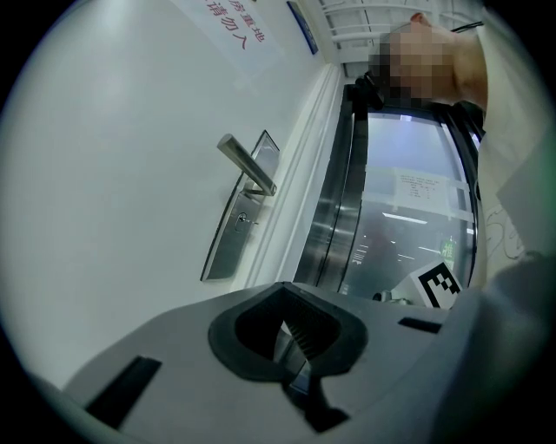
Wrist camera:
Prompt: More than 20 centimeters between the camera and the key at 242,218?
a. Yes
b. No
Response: a.

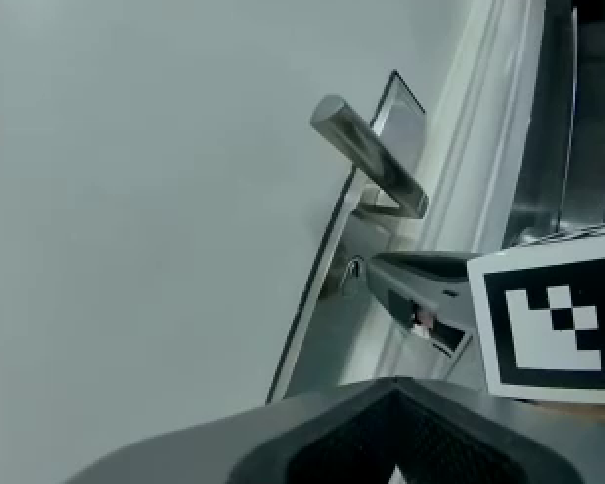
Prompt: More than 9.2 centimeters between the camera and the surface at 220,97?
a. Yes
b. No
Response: a.

